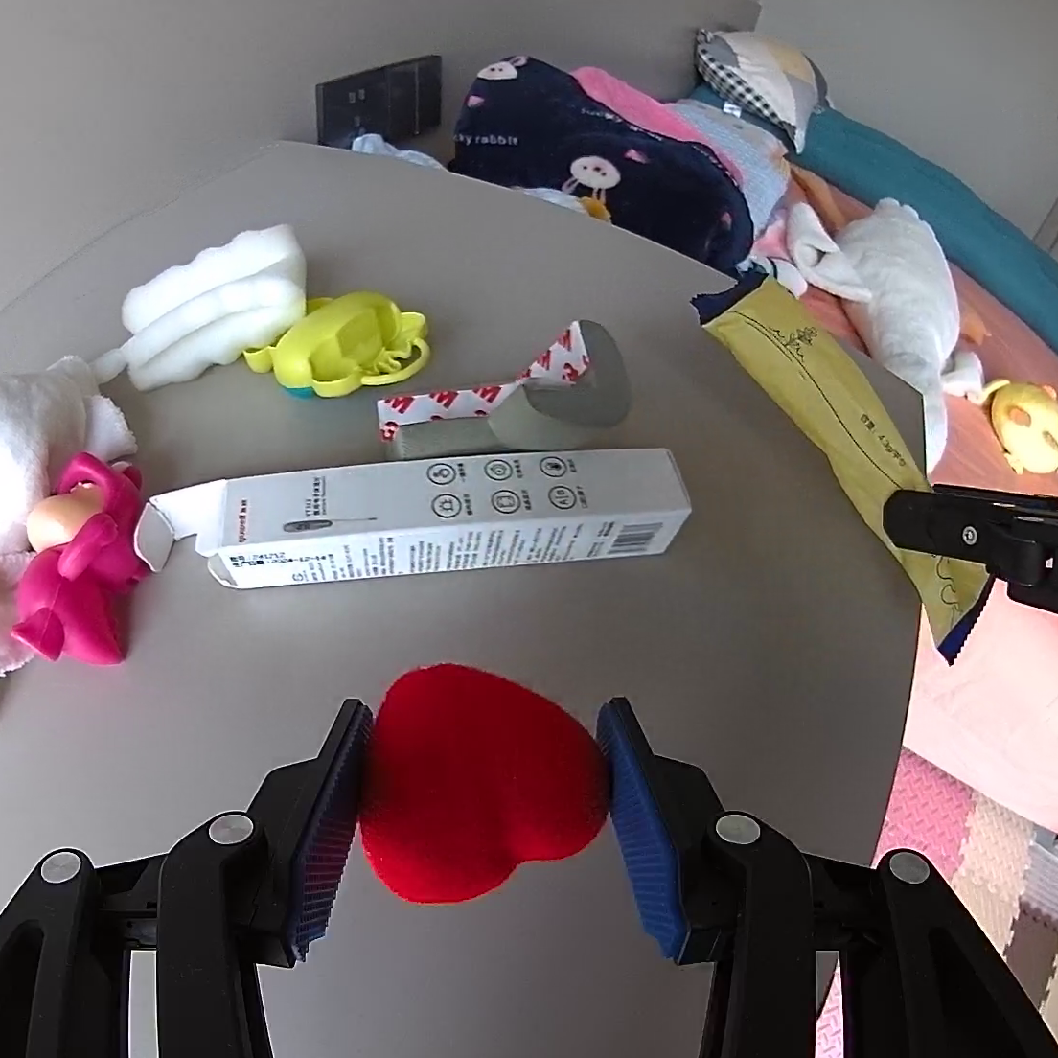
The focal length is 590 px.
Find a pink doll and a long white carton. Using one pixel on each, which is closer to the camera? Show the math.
Pink doll: pixel (83, 564), depth ≈ 13.9 cm
Long white carton: pixel (419, 517), depth ≈ 16.3 cm
Compare the depths: 13.9 < 16.3
Closer: pink doll
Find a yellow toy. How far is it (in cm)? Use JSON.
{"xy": [355, 339], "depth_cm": 19.5}
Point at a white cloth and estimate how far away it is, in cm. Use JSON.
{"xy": [35, 422], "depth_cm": 14.2}
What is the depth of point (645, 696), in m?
0.174
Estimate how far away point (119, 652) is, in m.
0.156
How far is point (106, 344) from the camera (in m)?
0.224
